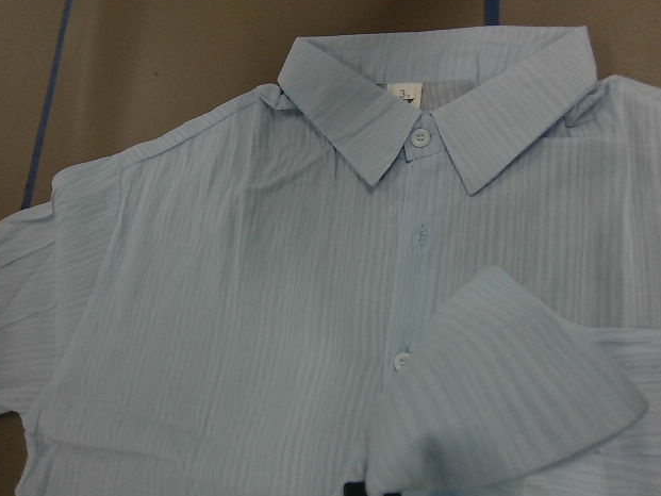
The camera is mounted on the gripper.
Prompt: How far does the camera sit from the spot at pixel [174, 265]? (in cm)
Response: 37.4 centimeters.

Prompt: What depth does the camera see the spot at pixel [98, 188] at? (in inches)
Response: 16.2 inches.

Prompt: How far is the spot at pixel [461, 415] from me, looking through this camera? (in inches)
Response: 7.8 inches.

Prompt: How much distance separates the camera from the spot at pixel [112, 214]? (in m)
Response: 0.404 meters.

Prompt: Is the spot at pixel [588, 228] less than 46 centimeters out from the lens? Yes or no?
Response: Yes.

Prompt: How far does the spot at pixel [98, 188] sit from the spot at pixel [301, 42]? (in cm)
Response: 20.6 centimeters.

